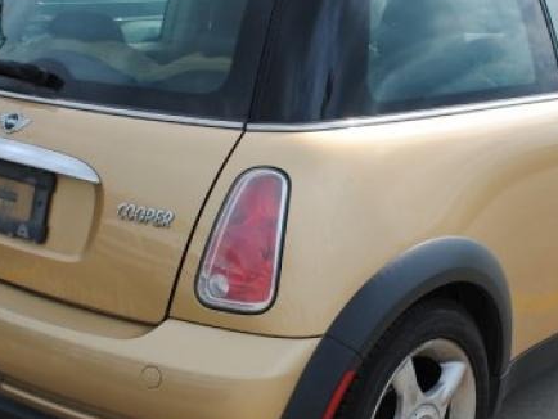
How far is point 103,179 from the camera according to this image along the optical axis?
2504 millimetres

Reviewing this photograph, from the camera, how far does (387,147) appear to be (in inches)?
98.9

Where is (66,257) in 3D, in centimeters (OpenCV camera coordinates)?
(-50, 11, 256)

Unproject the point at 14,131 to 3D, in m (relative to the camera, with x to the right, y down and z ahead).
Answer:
(-0.66, -0.19, 2.73)

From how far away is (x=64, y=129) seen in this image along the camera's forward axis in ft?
8.65

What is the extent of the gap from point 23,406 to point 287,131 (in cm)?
93

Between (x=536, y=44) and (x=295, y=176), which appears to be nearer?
(x=295, y=176)

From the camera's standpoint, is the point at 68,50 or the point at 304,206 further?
the point at 68,50

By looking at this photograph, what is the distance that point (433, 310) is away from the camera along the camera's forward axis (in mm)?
2628

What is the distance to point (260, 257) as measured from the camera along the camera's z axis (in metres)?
2.33

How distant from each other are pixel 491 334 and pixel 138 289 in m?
1.04

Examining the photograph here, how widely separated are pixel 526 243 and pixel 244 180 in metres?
0.98

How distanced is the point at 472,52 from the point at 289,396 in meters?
1.15

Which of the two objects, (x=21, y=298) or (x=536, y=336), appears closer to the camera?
(x=21, y=298)

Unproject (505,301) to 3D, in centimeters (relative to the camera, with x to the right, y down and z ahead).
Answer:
(61, 25, 287)

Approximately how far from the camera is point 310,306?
7.64ft

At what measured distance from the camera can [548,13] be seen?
3212 mm

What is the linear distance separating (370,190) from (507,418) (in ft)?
4.99

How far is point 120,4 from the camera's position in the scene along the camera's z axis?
2.90 meters

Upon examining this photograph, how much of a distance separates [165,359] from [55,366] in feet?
1.00

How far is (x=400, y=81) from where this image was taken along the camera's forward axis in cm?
267
